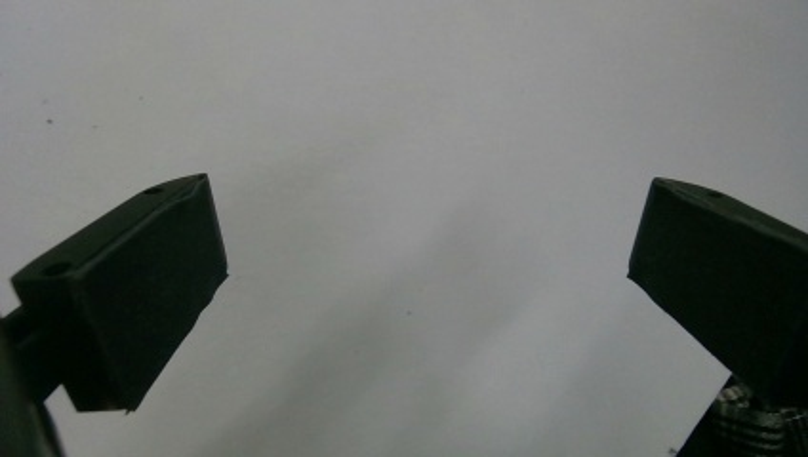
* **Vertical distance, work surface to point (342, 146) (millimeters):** 0
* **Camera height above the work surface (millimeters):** 155
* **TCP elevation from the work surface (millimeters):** 62
